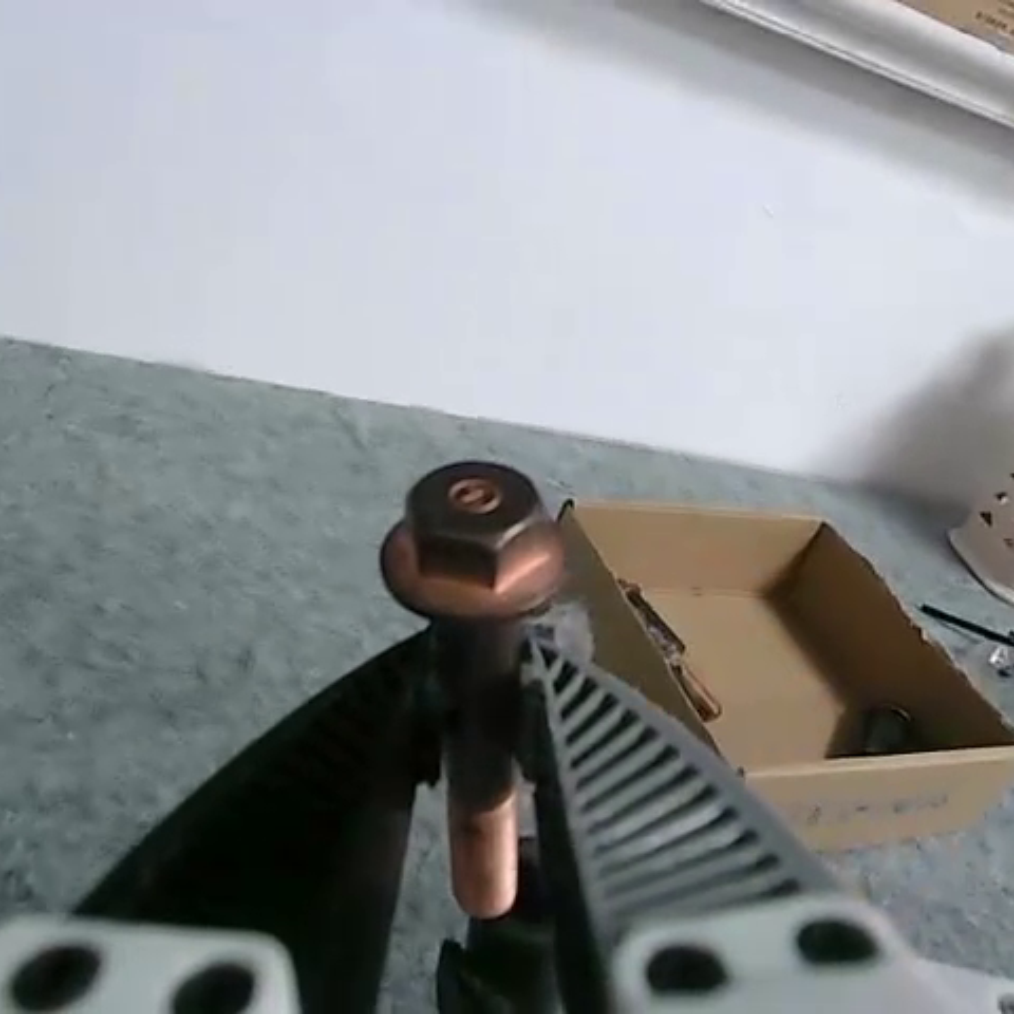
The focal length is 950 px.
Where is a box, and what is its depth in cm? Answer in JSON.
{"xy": [799, 639], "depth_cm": 48.0}
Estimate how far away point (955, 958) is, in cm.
34.4
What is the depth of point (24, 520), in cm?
36.7
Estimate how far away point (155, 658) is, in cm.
33.3
